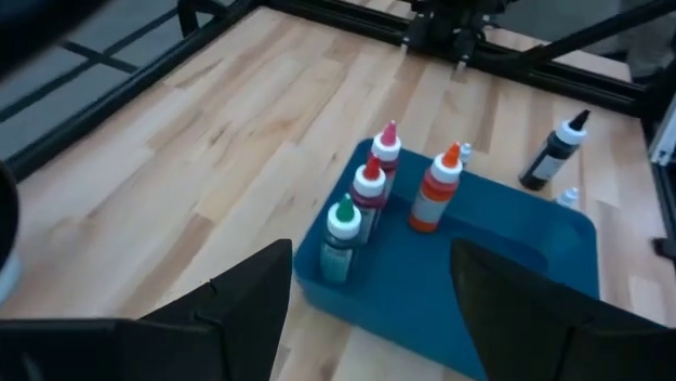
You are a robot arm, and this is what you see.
From this vantage point, how far off is the green-topped bottle located at (341, 240)? (in centimeters) Roughly is fine.
Answer:
29
How far into the scene is the orange bottle located at (436, 194), counting from the camera? (in centimeters) Roughly is fine.
Answer:
35
Compute the depth of the dark bottle located at (554, 150) in camera coordinates. (in centimeters) Roughly is fine.
Answer:
41
How far from the camera would you say the spot at (422, 87) is? (in centimeters) Roughly is fine.
Answer:
59
Estimate the distance from the camera to the spot at (598, 239). (in centimeters) Roughly is fine.
Answer:
42
Depth estimate for the spot at (129, 29), please. (in centimeters) Roughly is fine.
Answer:
210
What distance is the spot at (49, 194) from the camera at? (in centimeters) Roughly is fine.
Answer:
39
